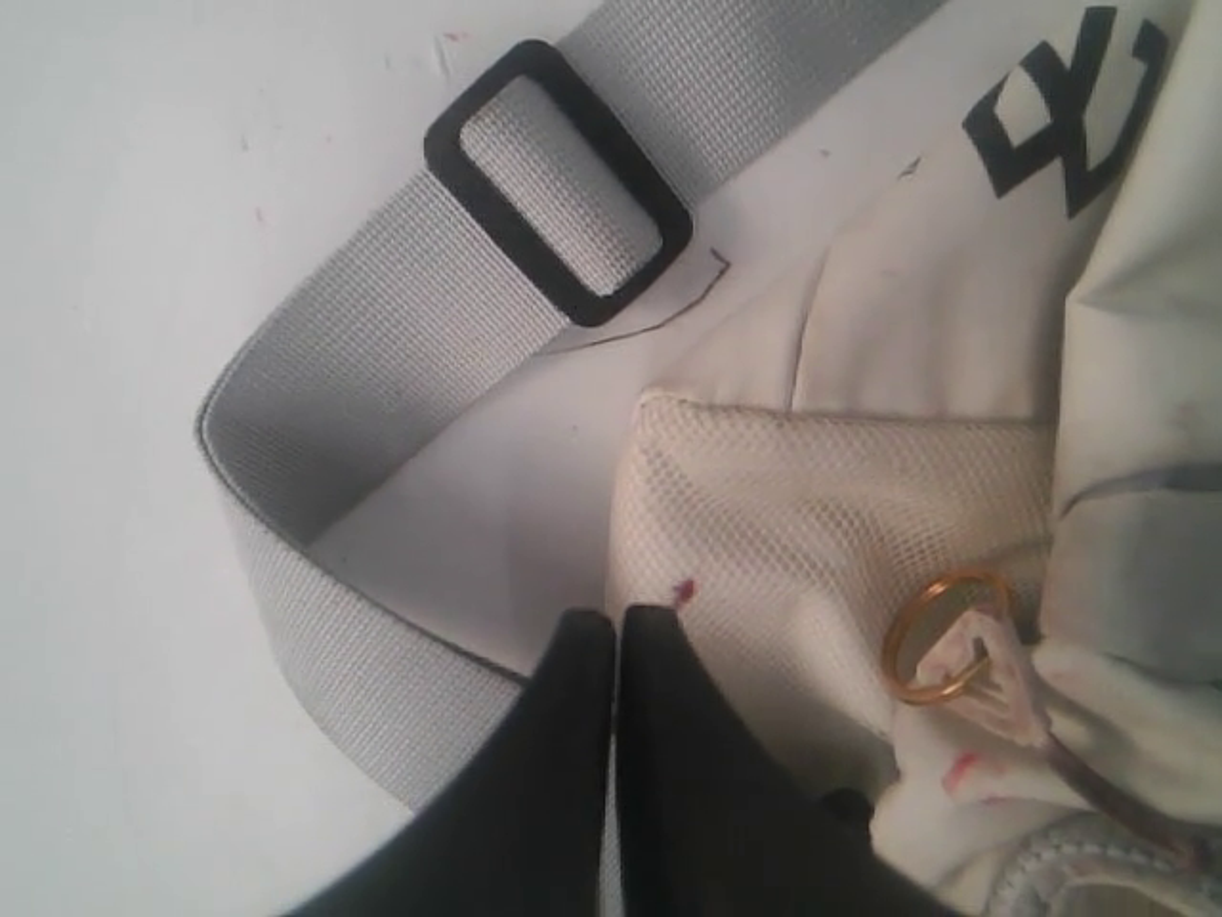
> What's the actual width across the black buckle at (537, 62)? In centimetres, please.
3.0
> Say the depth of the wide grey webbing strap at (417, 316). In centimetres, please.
15.9
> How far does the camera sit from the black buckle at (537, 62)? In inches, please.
6.2
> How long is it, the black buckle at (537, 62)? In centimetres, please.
4.3
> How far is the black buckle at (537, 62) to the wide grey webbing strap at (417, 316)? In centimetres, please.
4.7
